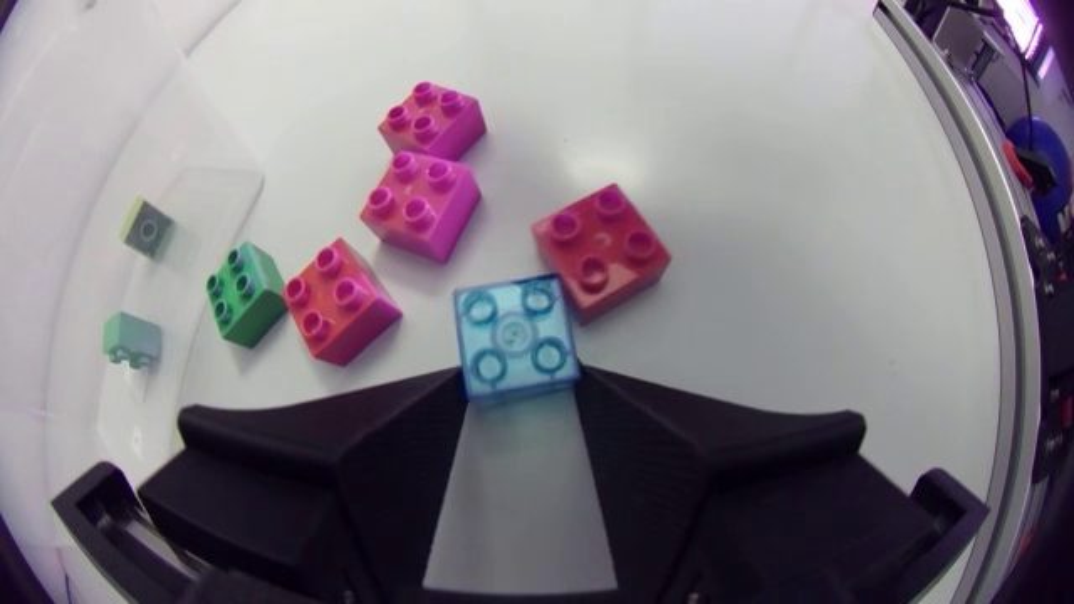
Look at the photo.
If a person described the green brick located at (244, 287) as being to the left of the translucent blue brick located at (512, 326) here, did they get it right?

yes

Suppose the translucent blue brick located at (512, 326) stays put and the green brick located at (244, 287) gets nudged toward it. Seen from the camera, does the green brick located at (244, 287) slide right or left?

right

